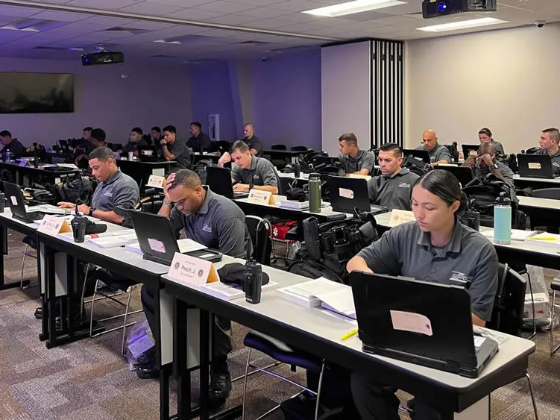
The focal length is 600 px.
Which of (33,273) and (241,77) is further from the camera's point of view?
(241,77)

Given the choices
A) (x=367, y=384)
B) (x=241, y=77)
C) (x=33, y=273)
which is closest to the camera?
(x=367, y=384)

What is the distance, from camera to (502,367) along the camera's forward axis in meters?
1.63

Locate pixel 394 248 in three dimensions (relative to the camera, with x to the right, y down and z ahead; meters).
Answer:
(0.48, 0.16, 2.51)

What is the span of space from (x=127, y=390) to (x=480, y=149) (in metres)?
4.01

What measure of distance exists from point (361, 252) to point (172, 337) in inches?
36.1

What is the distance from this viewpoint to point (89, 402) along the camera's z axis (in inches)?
119

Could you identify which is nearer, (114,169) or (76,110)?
(114,169)

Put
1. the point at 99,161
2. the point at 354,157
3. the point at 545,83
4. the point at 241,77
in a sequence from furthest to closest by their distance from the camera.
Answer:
1. the point at 241,77
2. the point at 545,83
3. the point at 354,157
4. the point at 99,161

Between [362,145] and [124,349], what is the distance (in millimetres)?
7376

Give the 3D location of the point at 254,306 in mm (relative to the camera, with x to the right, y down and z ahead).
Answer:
(-93, 356, 2217)

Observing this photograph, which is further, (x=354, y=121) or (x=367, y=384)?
(x=354, y=121)

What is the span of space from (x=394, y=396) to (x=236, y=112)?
490 inches

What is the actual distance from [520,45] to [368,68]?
2.42 m

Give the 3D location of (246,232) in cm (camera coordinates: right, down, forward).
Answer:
(-18, 12, 328)

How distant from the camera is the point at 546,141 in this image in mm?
6990

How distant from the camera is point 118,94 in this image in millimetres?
14357

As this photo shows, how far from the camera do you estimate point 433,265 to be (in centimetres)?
235

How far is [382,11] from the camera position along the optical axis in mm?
7620

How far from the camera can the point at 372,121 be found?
10316 millimetres

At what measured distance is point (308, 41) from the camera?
10.4 m

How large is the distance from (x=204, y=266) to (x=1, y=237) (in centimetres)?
324

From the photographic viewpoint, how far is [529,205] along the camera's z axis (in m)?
4.39
